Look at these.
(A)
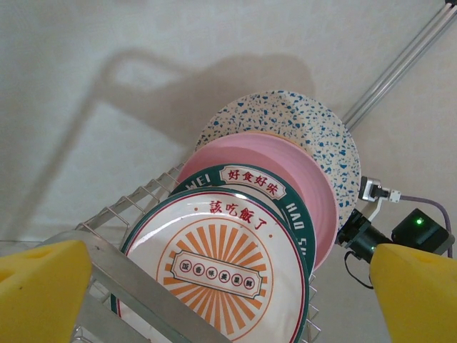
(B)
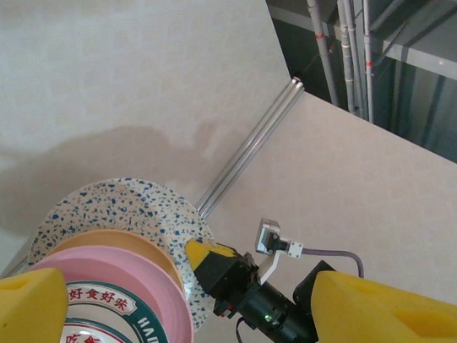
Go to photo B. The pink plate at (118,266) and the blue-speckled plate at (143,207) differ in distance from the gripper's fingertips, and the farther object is the blue-speckled plate.
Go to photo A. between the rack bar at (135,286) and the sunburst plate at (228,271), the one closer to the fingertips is the rack bar.
